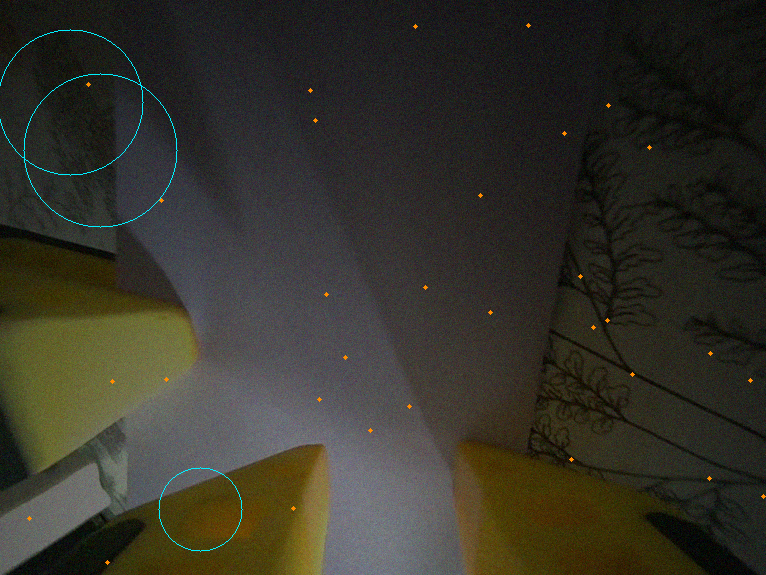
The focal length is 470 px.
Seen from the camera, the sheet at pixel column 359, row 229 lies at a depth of 0.08 m.
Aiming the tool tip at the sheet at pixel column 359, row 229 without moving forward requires 0.01 m left and 0.05 m up.
